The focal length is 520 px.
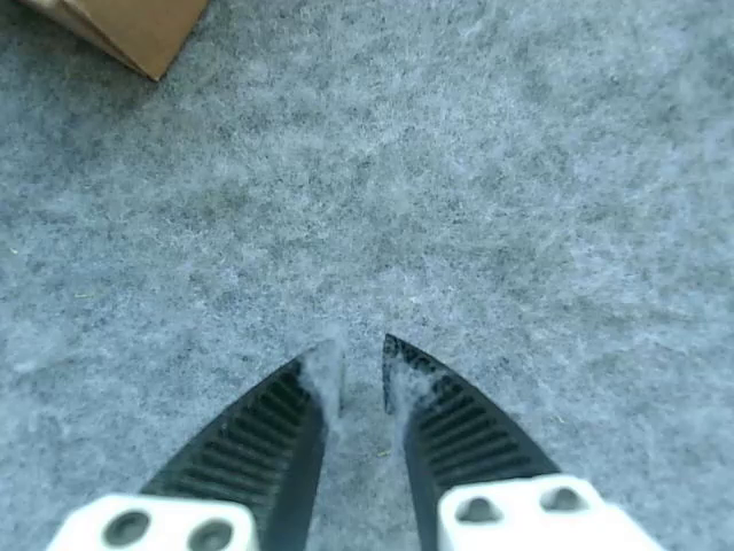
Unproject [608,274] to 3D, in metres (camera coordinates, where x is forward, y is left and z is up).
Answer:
(0.126, -0.058, 0.000)

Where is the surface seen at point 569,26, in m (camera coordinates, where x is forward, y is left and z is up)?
(0.131, -0.051, 0.062)

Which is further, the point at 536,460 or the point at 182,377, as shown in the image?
the point at 182,377

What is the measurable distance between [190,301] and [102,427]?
0.041 metres

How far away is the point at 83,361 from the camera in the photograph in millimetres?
140

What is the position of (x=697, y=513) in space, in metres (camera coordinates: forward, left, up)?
(0.119, -0.077, -0.055)

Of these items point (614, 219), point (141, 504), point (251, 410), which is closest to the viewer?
point (141, 504)

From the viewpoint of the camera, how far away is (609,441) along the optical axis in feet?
0.403

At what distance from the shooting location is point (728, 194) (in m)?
0.124

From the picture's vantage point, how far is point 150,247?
0.140 metres

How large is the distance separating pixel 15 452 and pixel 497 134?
0.153 meters

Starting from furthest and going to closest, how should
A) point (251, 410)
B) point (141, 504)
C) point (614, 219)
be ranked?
1. point (614, 219)
2. point (251, 410)
3. point (141, 504)

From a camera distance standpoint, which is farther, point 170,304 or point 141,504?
point 170,304

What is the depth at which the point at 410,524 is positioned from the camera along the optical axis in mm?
127

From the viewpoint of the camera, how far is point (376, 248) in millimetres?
133

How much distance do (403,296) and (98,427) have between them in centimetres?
8.8

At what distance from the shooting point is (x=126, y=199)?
142mm

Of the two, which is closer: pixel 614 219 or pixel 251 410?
pixel 251 410

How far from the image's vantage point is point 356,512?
129mm

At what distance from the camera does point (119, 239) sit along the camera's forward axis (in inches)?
5.56

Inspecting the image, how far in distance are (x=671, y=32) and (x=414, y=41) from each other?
0.208 feet

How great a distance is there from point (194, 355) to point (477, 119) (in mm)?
95
